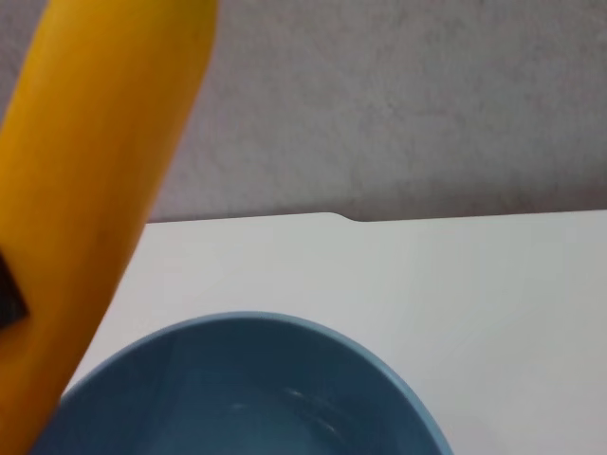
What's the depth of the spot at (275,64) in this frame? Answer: ~55.7 centimeters
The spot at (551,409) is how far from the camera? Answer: ~34.8 centimeters
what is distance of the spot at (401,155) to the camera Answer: ~56.5 centimeters
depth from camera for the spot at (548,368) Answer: ~37.4 centimeters
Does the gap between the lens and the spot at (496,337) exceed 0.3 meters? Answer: yes
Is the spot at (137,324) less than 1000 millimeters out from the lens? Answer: yes
